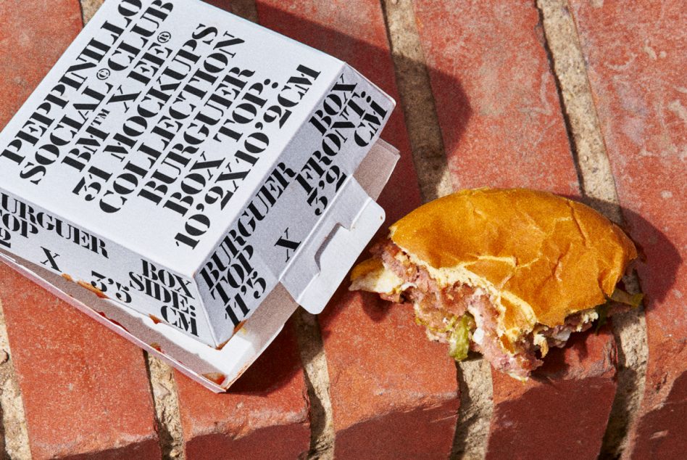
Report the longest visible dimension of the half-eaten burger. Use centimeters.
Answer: roughly 11.0 centimetres
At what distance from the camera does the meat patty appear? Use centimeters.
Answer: roughly 49.8 centimetres
